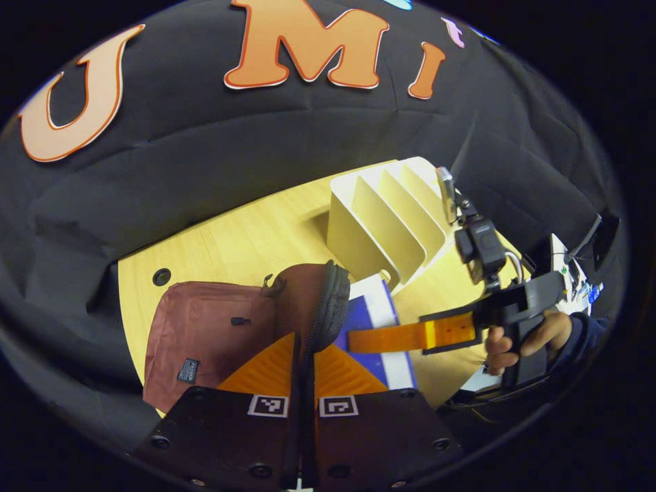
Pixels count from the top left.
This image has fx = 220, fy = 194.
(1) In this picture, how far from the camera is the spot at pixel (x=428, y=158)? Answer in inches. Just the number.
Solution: 37.2
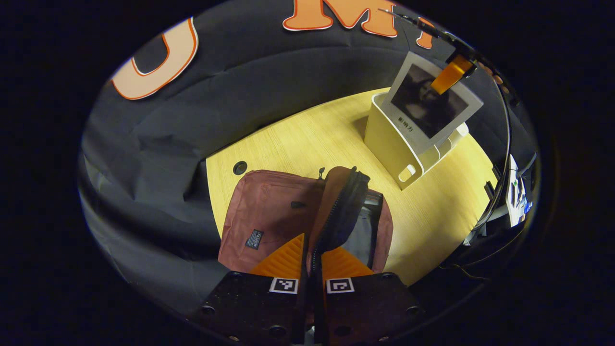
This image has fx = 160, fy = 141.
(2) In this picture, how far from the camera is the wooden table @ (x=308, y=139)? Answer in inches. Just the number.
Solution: 20.1
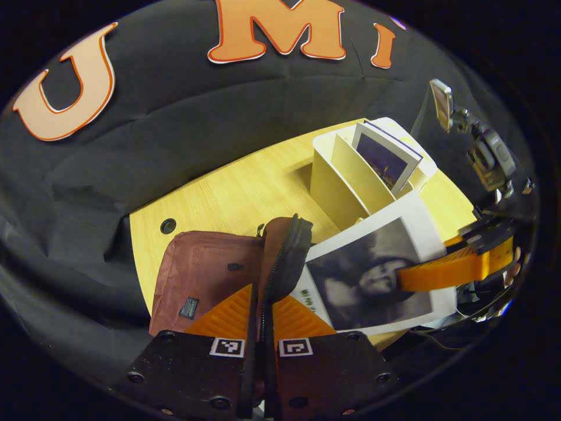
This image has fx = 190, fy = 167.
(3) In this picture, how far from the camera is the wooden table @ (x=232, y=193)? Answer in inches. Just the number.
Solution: 21.2
